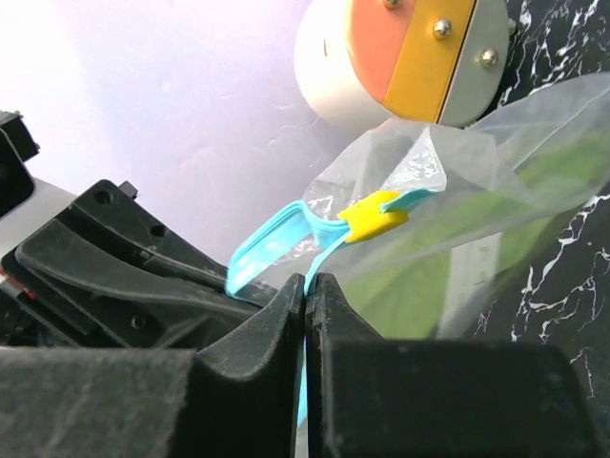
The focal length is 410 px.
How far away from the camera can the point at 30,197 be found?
8.34 inches

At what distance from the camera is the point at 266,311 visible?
105 mm

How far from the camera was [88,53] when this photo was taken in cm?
59.7

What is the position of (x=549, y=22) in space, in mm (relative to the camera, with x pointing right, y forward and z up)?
(314, 509, 265)

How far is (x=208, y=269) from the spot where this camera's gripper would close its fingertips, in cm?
6.0

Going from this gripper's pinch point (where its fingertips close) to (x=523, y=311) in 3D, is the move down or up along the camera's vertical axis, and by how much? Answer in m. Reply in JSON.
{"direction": "down", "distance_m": 0.071}

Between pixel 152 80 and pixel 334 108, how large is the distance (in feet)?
0.923

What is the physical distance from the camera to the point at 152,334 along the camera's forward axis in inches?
8.04

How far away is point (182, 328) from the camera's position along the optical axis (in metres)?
0.196

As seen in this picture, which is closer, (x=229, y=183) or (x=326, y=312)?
(x=326, y=312)

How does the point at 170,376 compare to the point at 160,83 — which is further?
the point at 160,83

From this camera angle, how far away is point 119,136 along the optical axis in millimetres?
643

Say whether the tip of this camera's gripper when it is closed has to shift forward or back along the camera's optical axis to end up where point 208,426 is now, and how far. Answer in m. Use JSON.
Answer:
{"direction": "back", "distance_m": 0.117}

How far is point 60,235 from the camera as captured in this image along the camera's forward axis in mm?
191

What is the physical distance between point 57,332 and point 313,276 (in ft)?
0.461

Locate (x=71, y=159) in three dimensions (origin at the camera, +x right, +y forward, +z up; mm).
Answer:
(-345, 634, 103)

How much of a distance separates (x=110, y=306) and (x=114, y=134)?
1.687ft

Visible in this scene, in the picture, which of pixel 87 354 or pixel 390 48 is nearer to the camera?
pixel 87 354

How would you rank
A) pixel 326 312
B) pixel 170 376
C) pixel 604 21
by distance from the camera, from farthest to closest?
pixel 604 21
pixel 326 312
pixel 170 376

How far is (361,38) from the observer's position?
0.460m

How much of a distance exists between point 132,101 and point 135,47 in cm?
7.7

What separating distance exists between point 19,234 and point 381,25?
415 mm

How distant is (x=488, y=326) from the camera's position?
18.27 inches

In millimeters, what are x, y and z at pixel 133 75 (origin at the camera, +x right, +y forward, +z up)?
(-250, 623, 225)

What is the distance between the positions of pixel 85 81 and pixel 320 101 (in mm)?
338

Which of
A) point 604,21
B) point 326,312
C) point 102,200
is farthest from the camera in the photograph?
point 604,21

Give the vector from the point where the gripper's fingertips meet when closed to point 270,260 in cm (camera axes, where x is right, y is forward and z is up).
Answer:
(-1.4, 0.9, 0.7)
